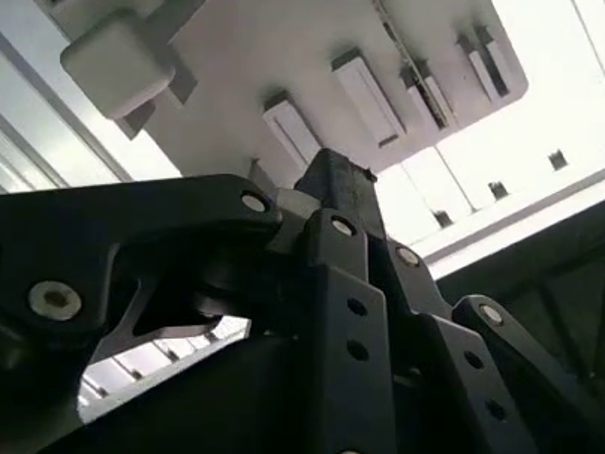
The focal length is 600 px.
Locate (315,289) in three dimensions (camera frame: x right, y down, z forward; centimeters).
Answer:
(0.2, 1.0, 9.6)

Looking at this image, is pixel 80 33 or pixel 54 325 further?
pixel 80 33

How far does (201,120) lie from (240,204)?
253 millimetres

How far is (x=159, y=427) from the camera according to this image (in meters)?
0.069

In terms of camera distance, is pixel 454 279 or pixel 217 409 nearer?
pixel 217 409

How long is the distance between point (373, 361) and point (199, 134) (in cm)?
29.3

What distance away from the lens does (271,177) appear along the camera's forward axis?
0.374m

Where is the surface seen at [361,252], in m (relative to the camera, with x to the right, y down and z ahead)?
(0.012, 0.005, 0.118)

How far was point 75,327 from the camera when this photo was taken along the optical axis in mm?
72

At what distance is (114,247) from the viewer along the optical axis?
88 millimetres

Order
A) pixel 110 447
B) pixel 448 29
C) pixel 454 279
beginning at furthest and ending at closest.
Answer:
pixel 454 279
pixel 448 29
pixel 110 447

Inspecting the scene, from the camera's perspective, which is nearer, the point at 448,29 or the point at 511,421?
the point at 511,421

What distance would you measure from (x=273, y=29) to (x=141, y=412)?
285 millimetres

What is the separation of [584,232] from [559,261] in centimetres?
8.5

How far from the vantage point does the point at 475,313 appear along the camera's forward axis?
0.119m

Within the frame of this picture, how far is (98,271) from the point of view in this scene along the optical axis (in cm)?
8.2

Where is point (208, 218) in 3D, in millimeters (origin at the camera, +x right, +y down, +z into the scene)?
(-17, -2, 105)

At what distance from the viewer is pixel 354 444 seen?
70mm

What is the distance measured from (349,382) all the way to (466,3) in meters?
0.284

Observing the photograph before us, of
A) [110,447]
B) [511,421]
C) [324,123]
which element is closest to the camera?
[110,447]

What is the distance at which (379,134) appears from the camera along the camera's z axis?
346mm

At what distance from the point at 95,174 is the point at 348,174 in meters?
0.271

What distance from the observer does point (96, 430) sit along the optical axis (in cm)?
6.6
